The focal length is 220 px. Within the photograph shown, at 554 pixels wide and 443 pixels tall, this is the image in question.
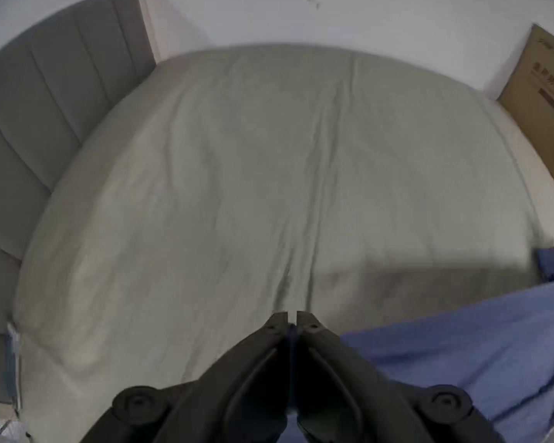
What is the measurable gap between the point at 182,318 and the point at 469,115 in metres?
0.79

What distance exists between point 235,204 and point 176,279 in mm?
115

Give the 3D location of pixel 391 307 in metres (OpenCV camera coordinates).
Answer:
(0.121, 0.092, 0.201)

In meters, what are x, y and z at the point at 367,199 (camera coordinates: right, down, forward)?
(0.118, -0.029, 0.268)

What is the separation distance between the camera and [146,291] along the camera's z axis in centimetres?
21.8

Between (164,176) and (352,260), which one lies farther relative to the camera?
(164,176)

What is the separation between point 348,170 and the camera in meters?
0.29

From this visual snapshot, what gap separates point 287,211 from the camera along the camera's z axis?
26.2 cm

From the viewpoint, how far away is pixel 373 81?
45.1cm

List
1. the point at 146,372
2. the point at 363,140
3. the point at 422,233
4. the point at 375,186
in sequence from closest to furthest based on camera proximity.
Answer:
the point at 146,372
the point at 422,233
the point at 375,186
the point at 363,140

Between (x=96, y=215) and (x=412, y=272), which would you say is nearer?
(x=412, y=272)

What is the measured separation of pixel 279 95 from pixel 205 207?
0.953 feet

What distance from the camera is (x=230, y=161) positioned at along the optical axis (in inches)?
12.07

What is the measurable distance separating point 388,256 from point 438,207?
12.6 cm

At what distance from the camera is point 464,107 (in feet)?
1.43

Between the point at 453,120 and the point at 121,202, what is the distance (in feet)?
2.33

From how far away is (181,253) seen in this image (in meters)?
0.24

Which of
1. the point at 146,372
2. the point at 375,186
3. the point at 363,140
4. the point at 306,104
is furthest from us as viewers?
the point at 306,104

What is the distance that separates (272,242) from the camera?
0.798 ft

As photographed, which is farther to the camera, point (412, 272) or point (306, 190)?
point (306, 190)

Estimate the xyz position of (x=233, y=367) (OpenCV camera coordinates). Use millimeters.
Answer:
(-16, 50, 63)

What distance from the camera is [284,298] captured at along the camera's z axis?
213mm

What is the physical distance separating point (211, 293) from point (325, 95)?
16.50 inches
